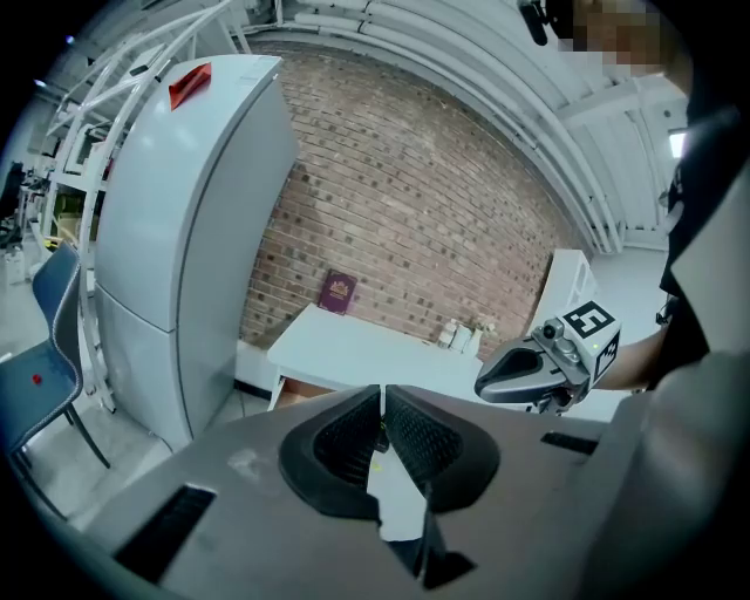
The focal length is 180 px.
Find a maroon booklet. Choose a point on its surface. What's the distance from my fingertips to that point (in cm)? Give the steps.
Where the fingertips would meet: pixel (390, 380), depth ≈ 11.0 cm
Maroon booklet: pixel (336, 292), depth ≈ 92.6 cm
Ahead = object depth - fingertip depth = 92.6 - 11.0 = 81.6 cm
Right of the fingertips ≈ -22.7 cm
Down from the fingertips ≈ -8.9 cm
Total distance = √(ahead² + right² + down²) = √(81.6² + (-22.7)² + (-8.9)²) = 85.2 cm
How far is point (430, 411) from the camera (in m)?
0.067
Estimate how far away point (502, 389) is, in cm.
16.2
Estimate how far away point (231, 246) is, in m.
0.541
